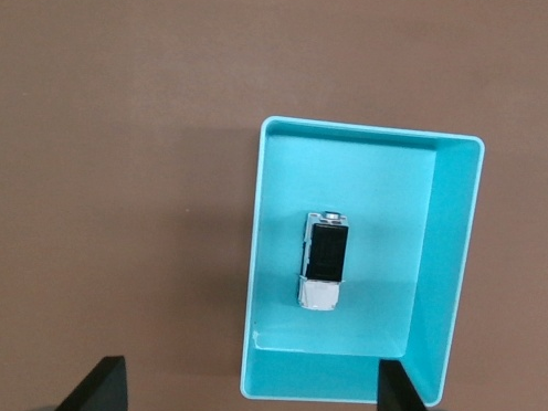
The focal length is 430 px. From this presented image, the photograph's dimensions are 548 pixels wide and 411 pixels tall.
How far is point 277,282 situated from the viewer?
0.573m

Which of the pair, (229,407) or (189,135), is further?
(229,407)

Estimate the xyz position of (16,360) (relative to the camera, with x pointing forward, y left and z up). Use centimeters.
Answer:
(57.2, 34.6, -20.8)

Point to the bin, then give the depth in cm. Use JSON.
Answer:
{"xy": [446, 257], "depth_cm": 50.4}

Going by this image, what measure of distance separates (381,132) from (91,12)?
369 millimetres

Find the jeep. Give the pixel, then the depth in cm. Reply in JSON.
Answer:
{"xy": [324, 260], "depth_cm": 51.6}

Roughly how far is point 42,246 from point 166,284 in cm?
16.4

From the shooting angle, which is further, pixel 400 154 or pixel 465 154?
pixel 400 154

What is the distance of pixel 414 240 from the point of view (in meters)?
0.569

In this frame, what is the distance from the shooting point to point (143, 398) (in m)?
0.587

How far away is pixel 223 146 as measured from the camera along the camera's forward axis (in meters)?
0.542

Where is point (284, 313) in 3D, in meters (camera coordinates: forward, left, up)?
(0.580, -0.014, -0.147)

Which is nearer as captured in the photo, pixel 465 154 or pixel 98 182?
pixel 465 154

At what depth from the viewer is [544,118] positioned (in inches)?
21.76

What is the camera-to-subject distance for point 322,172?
553mm

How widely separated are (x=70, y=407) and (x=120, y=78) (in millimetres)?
477

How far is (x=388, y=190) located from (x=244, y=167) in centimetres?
19.0

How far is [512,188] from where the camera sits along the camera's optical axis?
1.852ft

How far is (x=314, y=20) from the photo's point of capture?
524mm
